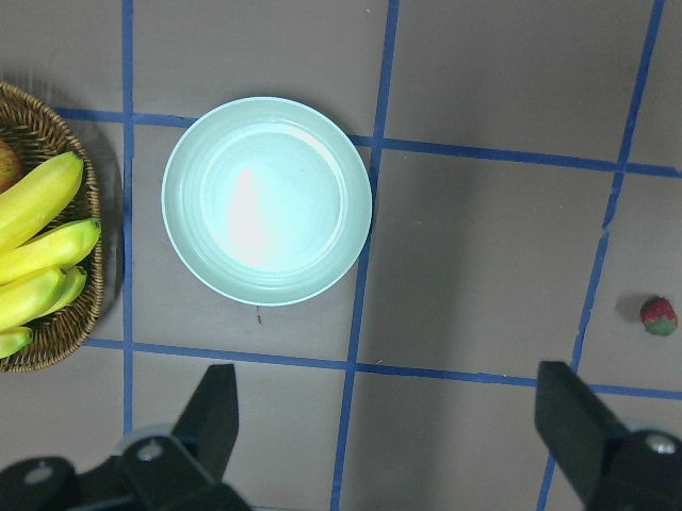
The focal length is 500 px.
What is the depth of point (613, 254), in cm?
50.2
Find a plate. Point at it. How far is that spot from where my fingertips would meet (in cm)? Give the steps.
Where the fingertips would meet: at (385, 374), depth ≈ 15.9 cm
Plate: at (265, 200), depth ≈ 47.9 cm
Forward = object depth − fingertip depth = 47.9 − 15.9 = 32.0 cm
Right of the fingertips ≈ -9.2 cm
Down from the fingertips ≈ -9.0 cm
Distance = √(forward² + right² + down²) = √(32.0² + (-9.2)² + (-9.0)²) = 34.5 cm
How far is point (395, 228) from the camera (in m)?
0.492
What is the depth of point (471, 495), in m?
0.569
